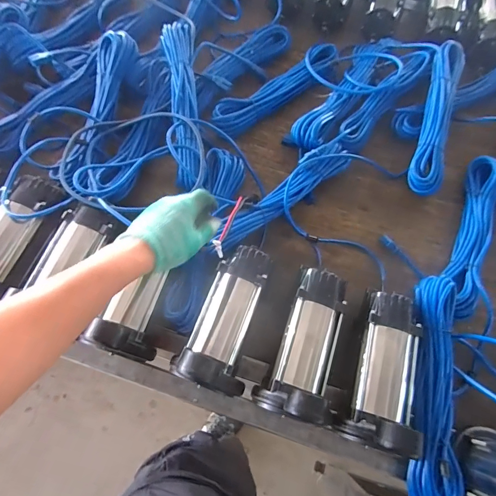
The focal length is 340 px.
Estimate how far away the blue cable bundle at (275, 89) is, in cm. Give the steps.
Edges: (216, 127), (336, 48)
Real span ≈ 32.4 cm
Span in the image = √((336 - 216)² + (127 - 48)²) = 144 px
Distance = focal length · real span / span in the image = 340 · 32.4 / 144 = 76.5 cm
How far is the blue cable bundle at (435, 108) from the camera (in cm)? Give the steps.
Edges: (444, 42), (429, 195)
Real span ≈ 32.8 cm
Span in the image = √((444 - 429)² + (195 - 42)²) = 154 px
Distance = focal length · real span / span in the image = 340 · 32.8 / 154 = 72.4 cm
